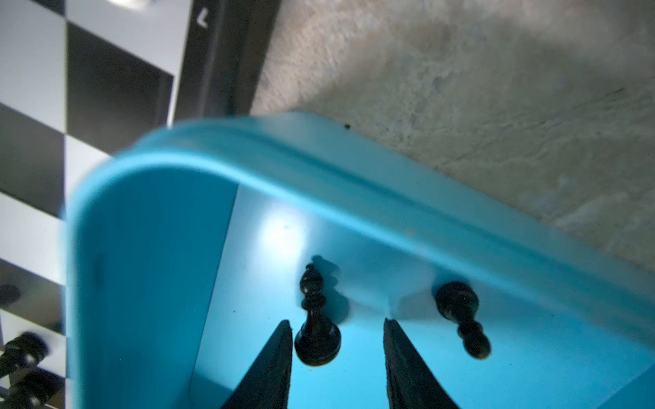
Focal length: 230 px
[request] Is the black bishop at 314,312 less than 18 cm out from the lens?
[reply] Yes
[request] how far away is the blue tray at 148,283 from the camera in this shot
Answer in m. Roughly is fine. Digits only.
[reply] 0.05
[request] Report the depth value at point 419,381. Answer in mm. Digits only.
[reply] 63
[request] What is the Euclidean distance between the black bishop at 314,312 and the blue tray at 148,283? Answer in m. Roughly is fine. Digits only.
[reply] 0.06
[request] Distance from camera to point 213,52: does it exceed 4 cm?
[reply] Yes
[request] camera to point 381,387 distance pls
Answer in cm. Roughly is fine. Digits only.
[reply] 12
